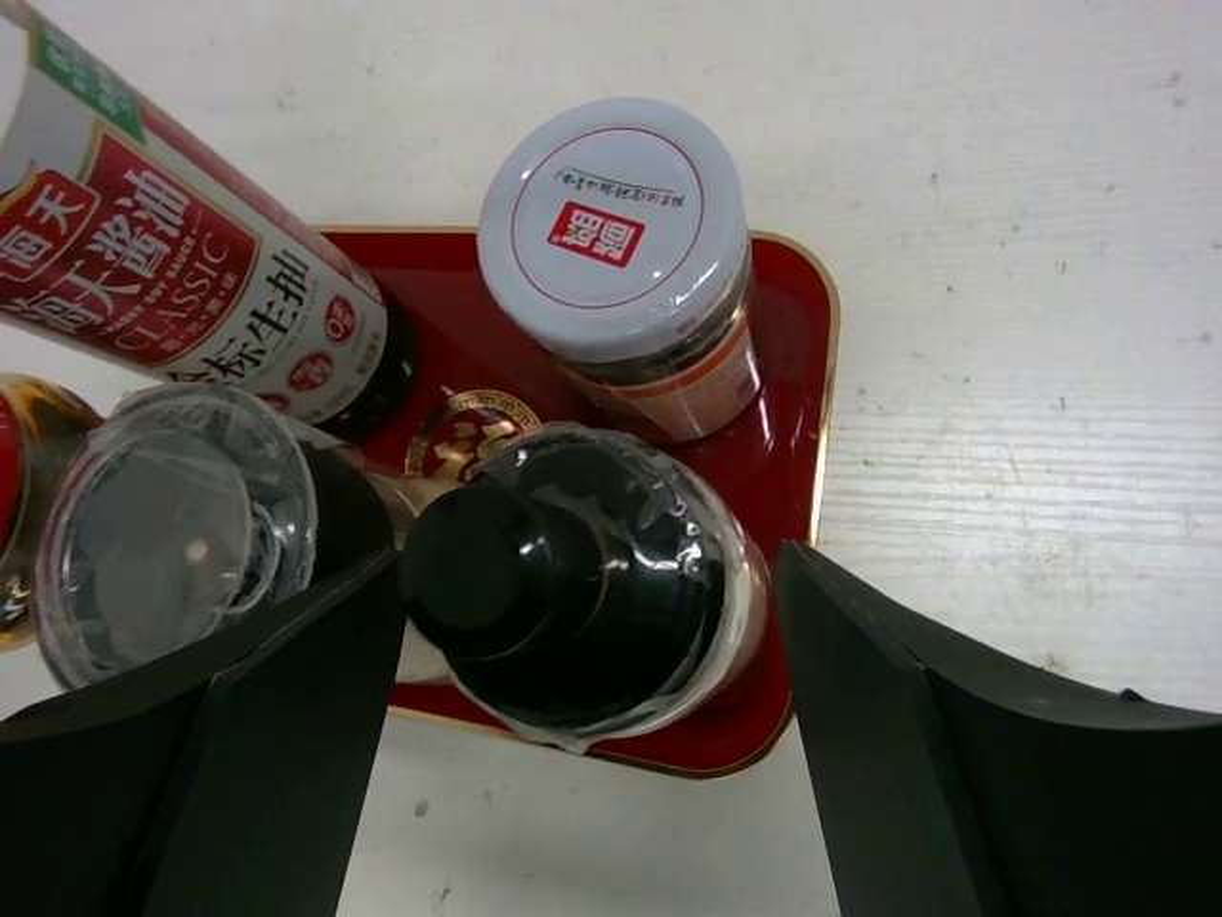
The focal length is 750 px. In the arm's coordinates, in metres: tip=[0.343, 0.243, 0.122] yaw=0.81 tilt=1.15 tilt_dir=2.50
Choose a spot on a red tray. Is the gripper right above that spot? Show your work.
Red tray: at (760, 463)
Spot straight below the gripper: (588, 563)
Error right in the image ≈ 0.029 m
Error up in the image ≈ 0.042 m
Image right, in the arm's axes = (cos(yaw), sin(yaw)) = (cos(0.81), sin(0.81)) = (0.689, 0.724)
Image up, in the arm's axes = (-sin(yaw), cos(yaw)) = (-0.724, 0.689)
Move = error right × image right + error up × image up = 0.029 × (0.689, 0.724) + 0.042 × (-0.724, 0.689) = (-0.010, 0.050) m
Goal = tip + move = (0.343, 0.243) + (-0.010, 0.050) = (0.333, 0.293) m
Length of the move = √((-0.010)² + 0.050²) = 0.051 m
Lined up (within 0.02 m)? 0.051 ≥ 0.02, so no
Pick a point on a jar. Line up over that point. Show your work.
Jar: at (613, 218)
Spot straight below the gripper: (588, 563)
Error right in the image ≈ 0.007 m
Error up in the image ≈ 0.076 m
Image right, in the arm's axes = (cos(yaw), sin(yaw)) = (cos(0.81), sin(0.81)) = (0.689, 0.724)
Image up, in the arm's axes = (-sin(yaw), cos(yaw)) = (-0.724, 0.689)
Move = error right × image right + error up × image up = 0.007 × (0.689, 0.724) + 0.076 × (-0.724, 0.689) = (-0.050, 0.057) m
Goal = tip + move = (0.343, 0.243) + (-0.050, 0.057) = (0.293, 0.300) m
Length of the move = √((-0.050)² + 0.057²) = 0.076 m
Lined up to begin with (within 0.02 m)? 0.076 ≥ 0.02, so no
